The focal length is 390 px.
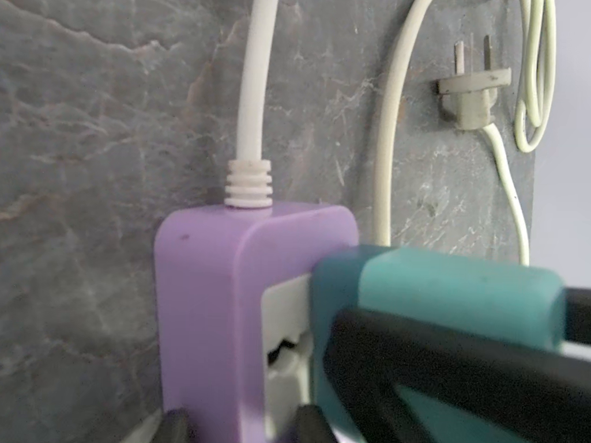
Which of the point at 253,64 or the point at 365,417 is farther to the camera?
the point at 253,64

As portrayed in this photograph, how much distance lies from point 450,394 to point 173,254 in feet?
0.203

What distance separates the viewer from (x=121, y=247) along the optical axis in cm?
9.0

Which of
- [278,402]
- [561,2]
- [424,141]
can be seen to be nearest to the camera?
[278,402]

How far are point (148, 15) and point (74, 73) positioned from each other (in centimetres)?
2.5

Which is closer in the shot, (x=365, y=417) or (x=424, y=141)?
(x=365, y=417)

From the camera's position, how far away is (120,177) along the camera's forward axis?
0.290ft

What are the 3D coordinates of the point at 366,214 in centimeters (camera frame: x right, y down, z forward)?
(3.0, -0.3, 18.0)

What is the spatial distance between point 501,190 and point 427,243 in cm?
14.8

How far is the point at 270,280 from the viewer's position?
0.289 feet

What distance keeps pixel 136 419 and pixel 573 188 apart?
494mm

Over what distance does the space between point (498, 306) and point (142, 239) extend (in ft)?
0.251

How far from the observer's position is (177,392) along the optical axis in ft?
0.316

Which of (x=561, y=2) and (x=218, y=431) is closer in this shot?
(x=218, y=431)

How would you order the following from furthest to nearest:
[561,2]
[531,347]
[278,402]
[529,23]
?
[561,2] → [529,23] → [278,402] → [531,347]

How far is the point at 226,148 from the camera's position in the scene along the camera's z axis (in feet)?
0.374

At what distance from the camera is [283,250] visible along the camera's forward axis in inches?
3.56

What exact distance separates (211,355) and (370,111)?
128 millimetres

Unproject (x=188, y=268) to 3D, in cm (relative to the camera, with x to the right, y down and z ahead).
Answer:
(-2.5, 1.0, 8.8)

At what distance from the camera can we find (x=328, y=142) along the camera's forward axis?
0.155 meters

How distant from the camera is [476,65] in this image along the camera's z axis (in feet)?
0.921

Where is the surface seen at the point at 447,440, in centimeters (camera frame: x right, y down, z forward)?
(2.7, 3.8, 8.0)

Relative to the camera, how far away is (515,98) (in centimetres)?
36.3
